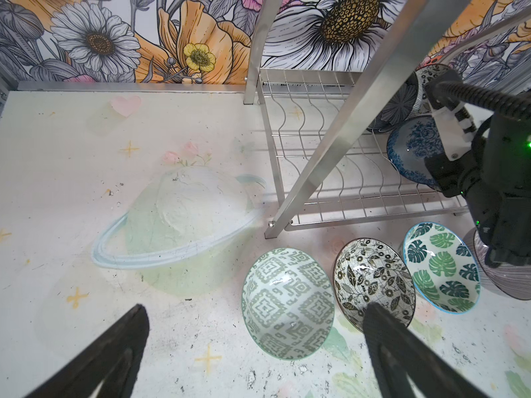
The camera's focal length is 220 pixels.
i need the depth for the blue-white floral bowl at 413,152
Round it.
39 centimetres
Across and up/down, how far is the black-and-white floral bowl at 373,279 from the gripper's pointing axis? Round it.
right: 18 centimetres, then down: 18 centimetres
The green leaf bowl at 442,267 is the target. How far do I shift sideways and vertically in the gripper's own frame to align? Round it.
right: 31 centimetres, then down: 18 centimetres
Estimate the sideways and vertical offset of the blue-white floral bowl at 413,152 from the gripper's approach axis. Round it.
right: 28 centimetres, then down: 3 centimetres
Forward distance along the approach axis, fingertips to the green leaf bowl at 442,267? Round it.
21 centimetres
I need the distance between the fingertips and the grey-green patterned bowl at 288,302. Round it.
25 centimetres
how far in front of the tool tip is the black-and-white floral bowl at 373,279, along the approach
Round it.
19 centimetres
